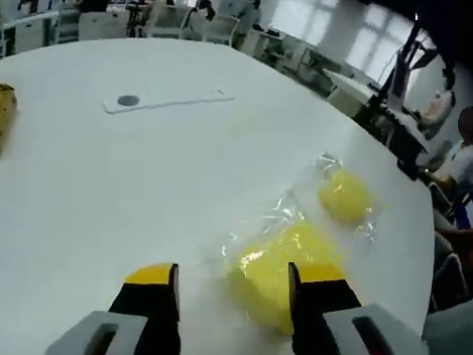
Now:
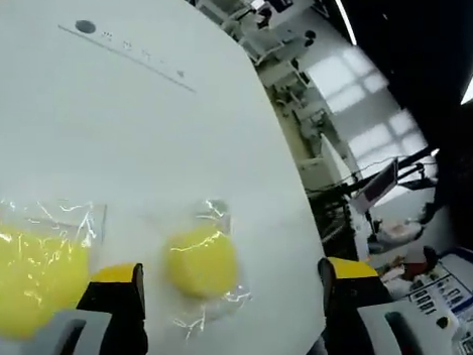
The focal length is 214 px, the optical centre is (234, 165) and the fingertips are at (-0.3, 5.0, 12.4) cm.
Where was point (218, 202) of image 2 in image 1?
[325, 154]
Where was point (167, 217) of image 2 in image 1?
[305, 183]
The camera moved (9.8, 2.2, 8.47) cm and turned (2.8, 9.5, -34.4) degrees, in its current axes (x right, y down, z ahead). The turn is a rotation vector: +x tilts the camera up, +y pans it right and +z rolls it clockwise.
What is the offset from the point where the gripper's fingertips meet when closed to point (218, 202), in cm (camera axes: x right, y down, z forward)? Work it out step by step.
In image 1: (325, 154)
Lens distortion: too large to triangulate
Depth by eye ≈ 31.4 cm
Right of the camera = (x − centre x) × depth / focal length = (218 − 234) × 31.4 / 214 = -2.3 cm
Down from the camera = (y − centre y) × depth / focal length = (202 − 165) × 31.4 / 214 = 5.4 cm
Offset = (right, down, depth) − fingertips = (-2.3, 5.4, 31.4) − (-0.3, 5.0, 12.4) = (-2.0, 0.4, 19.0) cm
Between the fingers? no
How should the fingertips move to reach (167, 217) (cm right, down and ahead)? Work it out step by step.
In image 1: (305, 183)
Lens distortion: too large to triangulate
Depth by eye ≈ 23.1 cm
Right of the camera ≈ -7.6 cm
Down from the camera ≈ 5.9 cm
Offset = (right, down, depth) − fingertips = (-7.6, 5.9, 23.1) − (-0.3, 5.0, 12.4) = (-7.3, 0.9, 10.7) cm
Between the fingers? no
